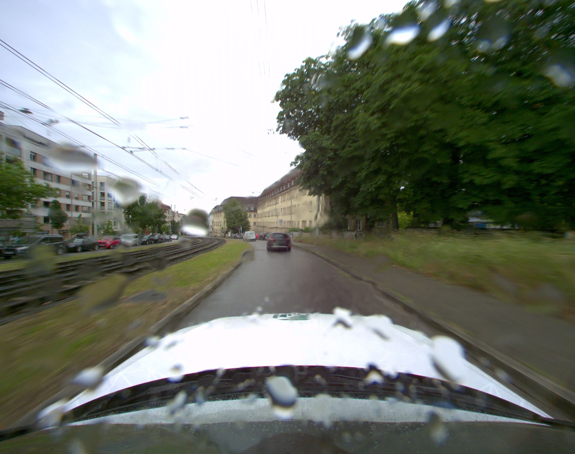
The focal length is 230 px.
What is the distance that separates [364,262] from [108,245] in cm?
3004

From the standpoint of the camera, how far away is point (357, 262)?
9413 millimetres

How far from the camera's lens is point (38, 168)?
141 ft

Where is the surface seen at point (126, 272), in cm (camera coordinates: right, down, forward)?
(-704, 197, 995)

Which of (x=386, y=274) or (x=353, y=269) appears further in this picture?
(x=353, y=269)

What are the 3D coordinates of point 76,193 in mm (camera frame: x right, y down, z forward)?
(-50221, -7833, 54517)

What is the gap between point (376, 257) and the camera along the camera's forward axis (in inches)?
400

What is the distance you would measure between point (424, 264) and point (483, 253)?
6.77 feet

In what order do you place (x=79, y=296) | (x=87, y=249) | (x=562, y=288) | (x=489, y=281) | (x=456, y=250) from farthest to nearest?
(x=87, y=249), (x=456, y=250), (x=79, y=296), (x=489, y=281), (x=562, y=288)

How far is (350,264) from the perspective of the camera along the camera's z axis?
9.02 metres

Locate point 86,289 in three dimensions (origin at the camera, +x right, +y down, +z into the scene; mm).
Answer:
(-5744, 1768, 6529)

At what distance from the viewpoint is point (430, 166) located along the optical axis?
11.7 metres

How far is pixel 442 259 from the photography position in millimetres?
6404

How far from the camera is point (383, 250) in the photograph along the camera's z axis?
11.3 m

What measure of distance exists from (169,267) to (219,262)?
198 cm

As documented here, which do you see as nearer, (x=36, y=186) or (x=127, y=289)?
(x=127, y=289)

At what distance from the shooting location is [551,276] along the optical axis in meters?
4.19

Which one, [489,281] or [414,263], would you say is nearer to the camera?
[489,281]

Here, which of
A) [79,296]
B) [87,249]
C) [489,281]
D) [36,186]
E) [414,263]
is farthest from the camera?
[87,249]

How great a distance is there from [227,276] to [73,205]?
66.6 meters

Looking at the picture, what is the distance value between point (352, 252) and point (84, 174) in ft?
244

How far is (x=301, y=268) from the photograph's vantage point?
9086 millimetres

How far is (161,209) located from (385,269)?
5595 cm
